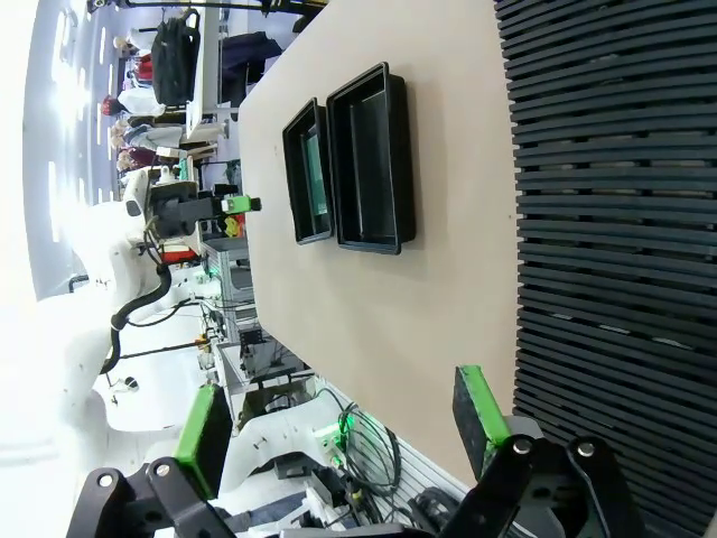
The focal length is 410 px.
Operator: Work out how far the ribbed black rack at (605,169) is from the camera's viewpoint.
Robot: approx. 19.9cm
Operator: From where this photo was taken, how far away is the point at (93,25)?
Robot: approx. 450.8cm
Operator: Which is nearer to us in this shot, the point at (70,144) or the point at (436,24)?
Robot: the point at (436,24)
